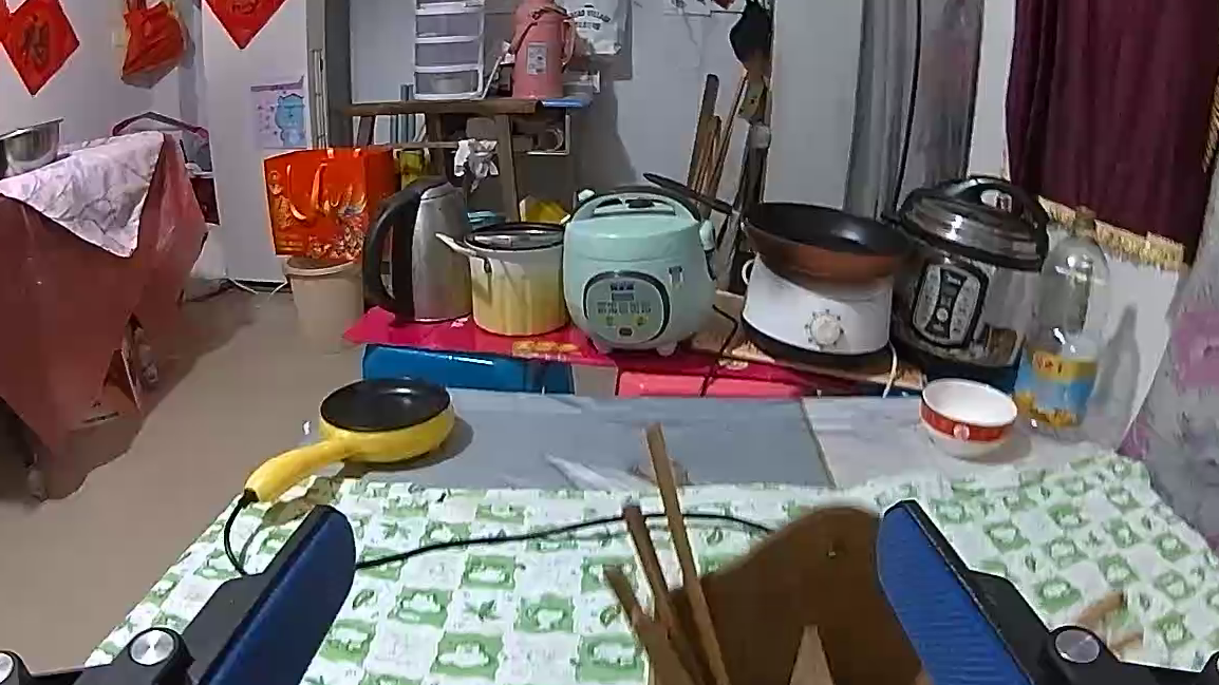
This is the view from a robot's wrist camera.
Input: If a sensor reports each object's distance from the lens in meters, which reading would be lower, the plastic bottle at (1064,345) or the kettle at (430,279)?
Output: The plastic bottle.
Input: Suppose a pointer is wrongly resting on the kettle instead of the plastic bottle at (1064,345). To fix it, should it slide left or right in the picture?
Output: Right.
Input: If a robot cleared objects in order of distance from the camera, nearest first, would the kettle be cleared before the plastic bottle at (1064,345)?
Output: No.
Input: If something is placed just left of the kettle in the picture, is it on the side of the kettle that faces the plastic bottle at (1064,345)?
Output: No.
